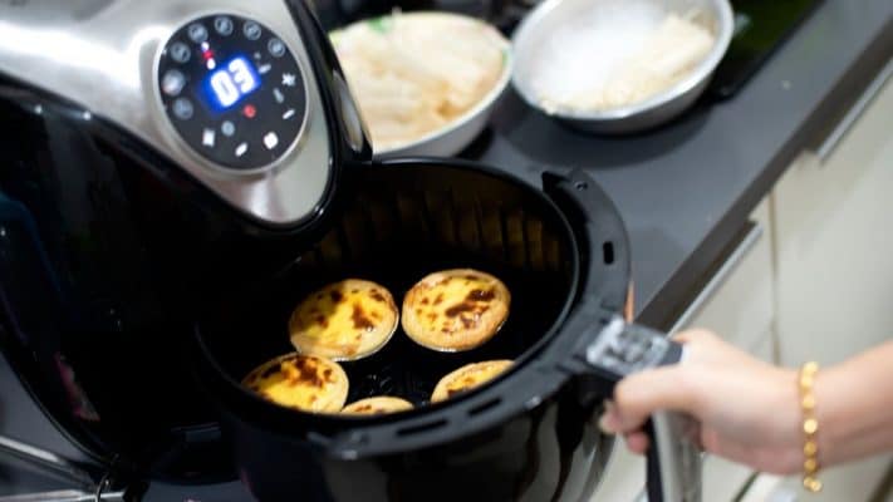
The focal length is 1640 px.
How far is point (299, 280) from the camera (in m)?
1.00
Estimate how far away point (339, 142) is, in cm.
91.0
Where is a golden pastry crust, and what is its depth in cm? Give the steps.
Location: (344, 320)
Endpoints: (290, 333), (396, 308)
Apparent size = sqrt((396 - 290)**2 + (333 - 308)**2) = 109 px
Actual size ~ 6.4 cm
Distance from the camera = focal length * actual size / apparent size = 1640 * 6.4 / 109 = 96.3 cm
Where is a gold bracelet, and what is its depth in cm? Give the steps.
Location: (809, 428)
Endpoints: (808, 363), (813, 492)
Apparent size = sqrt((813 - 808)**2 + (492 - 363)**2) = 129 px
Actual size ~ 6.7 cm
Distance from the camera = focal length * actual size / apparent size = 1640 * 6.7 / 129 = 85.2 cm
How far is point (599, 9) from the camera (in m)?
1.28
